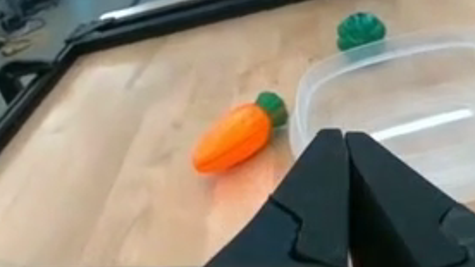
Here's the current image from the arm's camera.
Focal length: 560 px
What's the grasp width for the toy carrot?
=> 1.5 inches
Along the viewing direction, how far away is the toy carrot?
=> 17.5 inches
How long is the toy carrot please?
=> 3.6 inches
